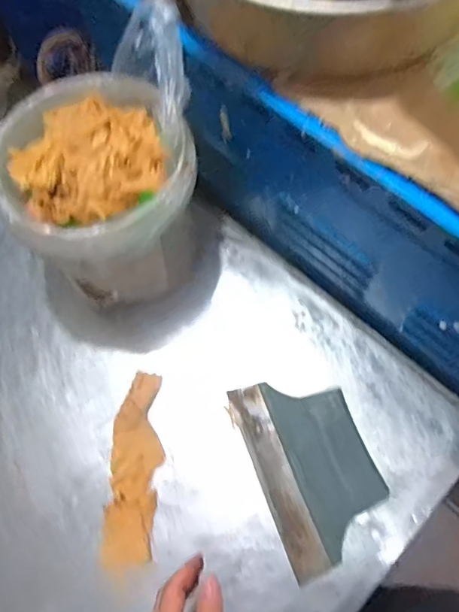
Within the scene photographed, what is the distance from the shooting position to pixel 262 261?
640 millimetres

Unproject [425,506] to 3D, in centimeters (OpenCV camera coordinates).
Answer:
(21.0, 21.5, 52.1)

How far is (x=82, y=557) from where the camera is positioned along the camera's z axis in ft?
1.661

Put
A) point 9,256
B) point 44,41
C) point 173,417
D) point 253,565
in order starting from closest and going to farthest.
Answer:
point 253,565, point 173,417, point 9,256, point 44,41

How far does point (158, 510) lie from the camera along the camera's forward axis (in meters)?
0.527

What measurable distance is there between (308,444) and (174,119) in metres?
0.368

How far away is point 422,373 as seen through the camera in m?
0.574

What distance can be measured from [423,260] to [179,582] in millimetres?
346

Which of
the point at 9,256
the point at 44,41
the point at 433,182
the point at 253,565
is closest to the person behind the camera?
the point at 433,182

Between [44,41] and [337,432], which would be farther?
[44,41]

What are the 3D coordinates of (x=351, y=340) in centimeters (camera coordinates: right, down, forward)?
(14.9, 4.3, 59.8)

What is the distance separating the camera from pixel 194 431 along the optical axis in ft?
1.843

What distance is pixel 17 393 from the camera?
59.0 cm

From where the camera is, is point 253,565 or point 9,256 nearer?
point 253,565

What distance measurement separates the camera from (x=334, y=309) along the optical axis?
0.614 metres

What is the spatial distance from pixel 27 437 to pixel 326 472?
1.132ft

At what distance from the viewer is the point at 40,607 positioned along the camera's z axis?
0.495 metres

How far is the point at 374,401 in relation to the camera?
56.3cm

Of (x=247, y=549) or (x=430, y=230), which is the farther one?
(x=247, y=549)

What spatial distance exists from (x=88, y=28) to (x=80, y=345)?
0.486 meters

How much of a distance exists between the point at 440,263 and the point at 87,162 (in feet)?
1.115

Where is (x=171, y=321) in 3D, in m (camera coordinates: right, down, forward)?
(-0.074, 0.020, 0.622)

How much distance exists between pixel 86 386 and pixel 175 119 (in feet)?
1.066
